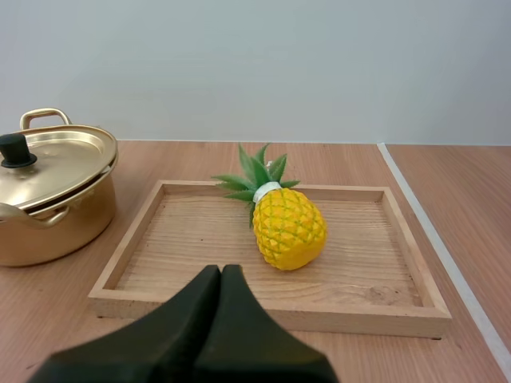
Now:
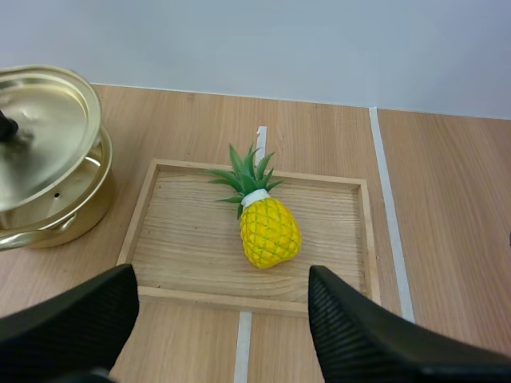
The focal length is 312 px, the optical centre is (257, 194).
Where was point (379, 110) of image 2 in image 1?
[388, 145]
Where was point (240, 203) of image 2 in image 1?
[252, 200]
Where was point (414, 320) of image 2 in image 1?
[496, 331]
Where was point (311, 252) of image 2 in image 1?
[341, 257]
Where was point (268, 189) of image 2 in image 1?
[283, 188]
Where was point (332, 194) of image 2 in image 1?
[354, 205]
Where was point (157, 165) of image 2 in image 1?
[163, 185]
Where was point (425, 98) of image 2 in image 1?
[431, 129]
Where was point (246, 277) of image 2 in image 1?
[262, 285]
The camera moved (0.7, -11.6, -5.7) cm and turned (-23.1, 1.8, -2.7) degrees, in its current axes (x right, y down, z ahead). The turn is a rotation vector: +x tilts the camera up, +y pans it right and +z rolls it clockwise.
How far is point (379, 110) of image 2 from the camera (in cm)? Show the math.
In image 1: (388, 145)
Lens distortion: small
Without the rotation = (388, 145) rotated by (23.1, -1.8, 2.7) degrees = (402, 8)
Disparity in y = 8 - 110 = -102 px
Pixels from centre = 8 - 194 = -186 px
Depth = (focal length * move down - pixels from centre * move ahead) / disparity = (312 * (-11.6) - (-186) * (-5.7)) / (-102) = (-3619.2 - 1060.2) / (-102) = -4679.4 / (-102) = 45.9 cm
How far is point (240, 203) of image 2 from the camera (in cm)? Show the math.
In image 1: (252, 200)
Lens distortion: small
Without the rotation = (252, 200) rotated by (23.1, -1.8, 2.7) degrees = (244, 67)
Disparity in y = 67 - 203 = -136 px
Pixels from centre = 67 - 194 = -127 px
Depth = (focal length * move down - pixels from centre * move ahead) / disparity = (312 * (-11.6) - (-127) * (-5.7)) / (-136) = (-3619.2 - 723.9) / (-136) = -4343.1 / (-136) = 31.9 cm
